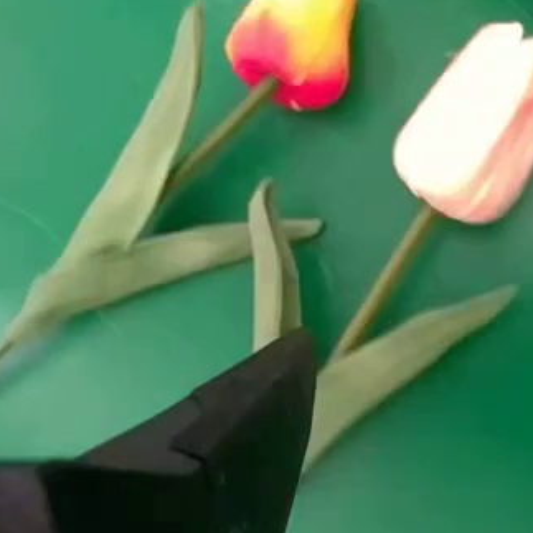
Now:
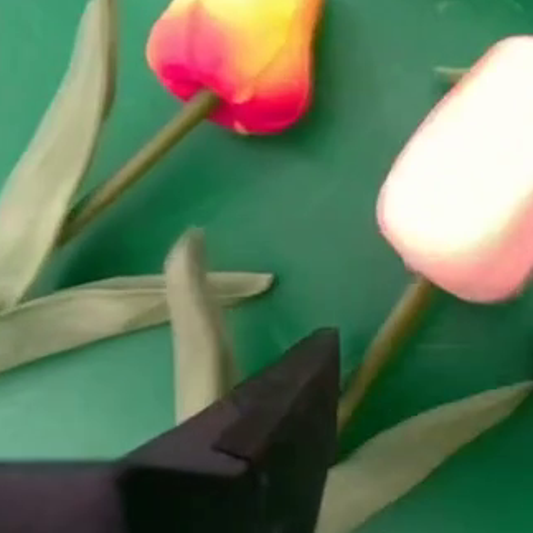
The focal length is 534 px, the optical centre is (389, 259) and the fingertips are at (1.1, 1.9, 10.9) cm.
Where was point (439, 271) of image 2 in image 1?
[439, 199]
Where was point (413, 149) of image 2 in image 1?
[419, 112]
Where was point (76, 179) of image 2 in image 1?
[175, 146]
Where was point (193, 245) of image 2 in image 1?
[267, 193]
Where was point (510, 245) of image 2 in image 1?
[491, 177]
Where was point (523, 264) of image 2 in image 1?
[503, 192]
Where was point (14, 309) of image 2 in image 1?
[129, 249]
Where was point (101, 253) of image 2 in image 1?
[195, 205]
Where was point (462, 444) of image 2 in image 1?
[462, 338]
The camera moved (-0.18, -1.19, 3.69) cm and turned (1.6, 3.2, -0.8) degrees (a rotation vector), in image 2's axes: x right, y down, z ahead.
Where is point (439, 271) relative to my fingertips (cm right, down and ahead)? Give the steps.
Match in image 1: (439, 199)
Lens distortion: small
Corrected for the turn = (439, 199) rotated by (-1.6, -3.2, 0.8) degrees = (410, 215)
Disparity in y = 215 - 271 = -56 px
Pixels from centre = 215 - 259 = -44 px
Depth = (focal length * move down - pixels from centre * move ahead) / disparity = (534 * (-1.19) - (-44) * 3.69) / (-56) = (-635.46 - (-162.36)) / (-56) = -473.1 / (-56) = 8.4 cm
Right of the camera = (x - centre x) * depth / focal length = (439 - 389) * 8.4 / 534 = 0.8 cm
Down from the camera = (y - centre y) * depth / focal length = (271 - 259) * 8.4 / 534 = 0.2 cm
From the fingertips = (right, down, depth) - fingertips = (0.8, 0.2, 8.4) - (1.1, 1.9, 10.9) = (-0.3, -1.7, -2.5) cm
Between the fingers? no
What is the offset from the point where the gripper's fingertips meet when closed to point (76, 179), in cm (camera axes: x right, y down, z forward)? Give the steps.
Match in image 1: (175, 146)
Lens distortion: small
Corrected for the turn = (175, 146) rotated by (-1.6, -3.2, 0.8) degrees = (142, 156)
Disparity in x = 142 - 76 = 66 px
Pixels from centre = 142 - 389 = -247 px
Depth = (focal length * move right - pixels from centre * move ahead) / disparity = (534 * (-0.18) - (-247) * 3.69) / 66 = (-96.12 - (-911.43)) / 66 = 815.31 / 66 = 12.4 cm
Right of the camera = (x - centre x) * depth / focal length = (76 - 389) * 12.4 / 534 = -7.3 cm
Down from the camera = (y - centre y) * depth / focal length = (179 - 259) * 12.4 / 534 = -1.9 cm
From the fingertips = (right, down, depth) - fingertips = (-7.3, -1.9, 12.4) - (1.1, 1.9, 10.9) = (-8.4, -3.8, 1.5) cm
Between the fingers? no
